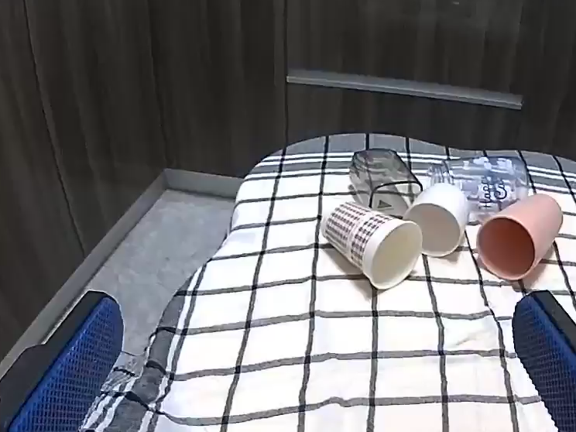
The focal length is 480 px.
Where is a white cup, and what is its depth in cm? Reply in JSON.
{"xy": [381, 244], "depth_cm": 43.9}
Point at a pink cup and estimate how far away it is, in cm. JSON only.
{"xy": [514, 241], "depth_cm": 49.2}
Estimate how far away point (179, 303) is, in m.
0.442
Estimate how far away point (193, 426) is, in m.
0.320
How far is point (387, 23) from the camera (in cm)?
107.0
